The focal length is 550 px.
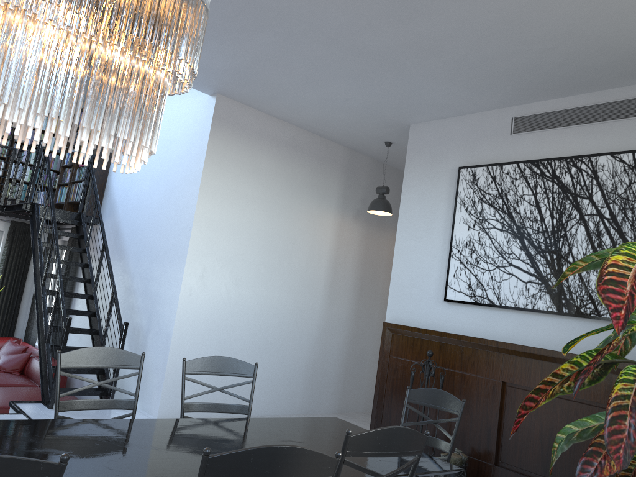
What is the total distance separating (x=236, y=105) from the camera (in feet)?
19.5

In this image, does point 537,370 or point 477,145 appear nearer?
point 537,370

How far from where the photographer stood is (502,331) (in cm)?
460

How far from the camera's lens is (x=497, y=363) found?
4541 mm

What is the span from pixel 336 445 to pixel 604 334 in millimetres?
2524

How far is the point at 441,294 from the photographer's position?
16.8 feet

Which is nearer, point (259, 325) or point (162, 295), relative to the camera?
point (162, 295)

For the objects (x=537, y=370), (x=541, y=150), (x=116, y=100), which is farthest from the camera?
(x=541, y=150)

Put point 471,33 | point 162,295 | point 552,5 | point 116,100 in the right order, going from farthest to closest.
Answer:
1. point 162,295
2. point 471,33
3. point 552,5
4. point 116,100

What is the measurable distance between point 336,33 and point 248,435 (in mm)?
2932

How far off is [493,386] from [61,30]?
409 cm

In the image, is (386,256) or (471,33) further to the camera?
(386,256)

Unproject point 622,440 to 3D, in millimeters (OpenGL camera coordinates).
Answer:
(1276, -937, -2306)

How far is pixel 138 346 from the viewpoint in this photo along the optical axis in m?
5.87

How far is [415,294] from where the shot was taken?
210 inches

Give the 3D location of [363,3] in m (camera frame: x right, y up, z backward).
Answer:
(0.30, 1.42, -3.67)

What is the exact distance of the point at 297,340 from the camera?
6.45 meters

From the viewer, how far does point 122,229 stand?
686cm

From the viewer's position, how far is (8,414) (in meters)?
4.63

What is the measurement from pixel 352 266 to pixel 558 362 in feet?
10.7

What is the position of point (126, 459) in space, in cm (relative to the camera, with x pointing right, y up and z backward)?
(-65, -83, -187)

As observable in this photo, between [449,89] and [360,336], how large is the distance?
3.61 meters

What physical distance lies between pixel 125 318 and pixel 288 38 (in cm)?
375
